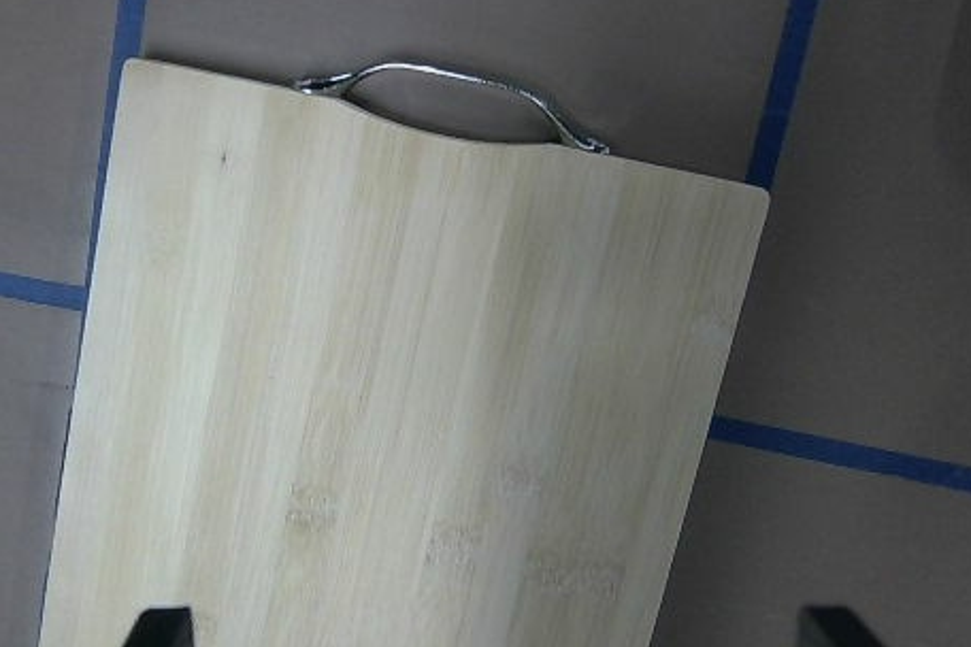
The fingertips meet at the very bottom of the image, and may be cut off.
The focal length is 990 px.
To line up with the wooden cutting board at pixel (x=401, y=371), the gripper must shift left.
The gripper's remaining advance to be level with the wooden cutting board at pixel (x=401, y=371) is 8.5 in.
